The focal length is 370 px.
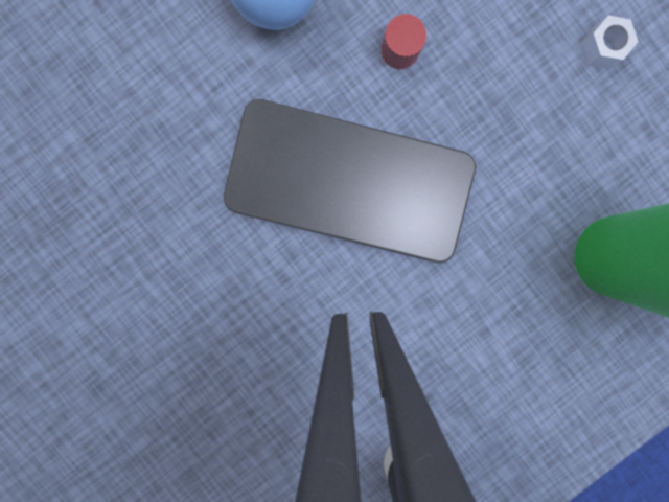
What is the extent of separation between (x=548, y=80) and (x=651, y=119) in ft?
0.252

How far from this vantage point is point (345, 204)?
24.2cm

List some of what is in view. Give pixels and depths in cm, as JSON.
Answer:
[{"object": "cap", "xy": [402, 41], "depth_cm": 22.9}, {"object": "phone", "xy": [349, 181], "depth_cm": 24.1}, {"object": "nut", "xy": [617, 38], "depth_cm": 24.5}]

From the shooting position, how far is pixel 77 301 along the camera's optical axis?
24.8 cm

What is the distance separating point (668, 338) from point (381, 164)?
0.235 meters

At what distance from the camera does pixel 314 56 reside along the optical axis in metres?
0.246

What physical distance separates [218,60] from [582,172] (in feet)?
0.842

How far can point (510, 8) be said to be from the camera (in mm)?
248

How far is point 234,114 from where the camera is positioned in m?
0.246

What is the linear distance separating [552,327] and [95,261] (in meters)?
0.314

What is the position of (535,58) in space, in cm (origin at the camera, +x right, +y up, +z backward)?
(13.6, 13.0, -25.0)

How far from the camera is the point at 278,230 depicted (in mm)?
250

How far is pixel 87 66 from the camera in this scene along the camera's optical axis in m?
0.243

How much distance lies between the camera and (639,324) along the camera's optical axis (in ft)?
0.845

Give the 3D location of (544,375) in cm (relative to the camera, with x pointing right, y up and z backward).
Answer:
(14.6, -8.7, -25.7)
